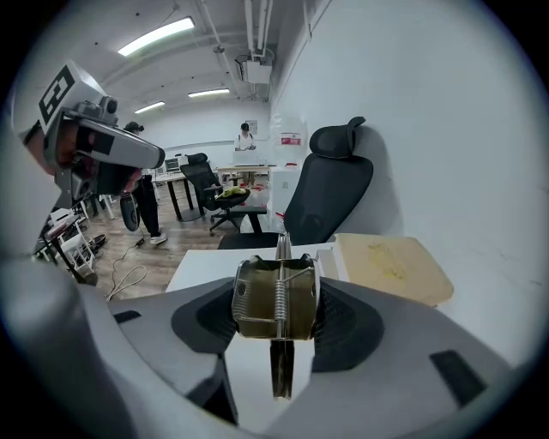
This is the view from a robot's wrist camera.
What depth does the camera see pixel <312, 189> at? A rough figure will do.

Approximately 64 cm.

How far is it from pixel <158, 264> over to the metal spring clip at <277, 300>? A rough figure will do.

Approximately 182 cm.

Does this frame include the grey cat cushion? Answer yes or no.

No.

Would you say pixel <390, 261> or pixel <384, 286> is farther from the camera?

Pixel <390, 261>.

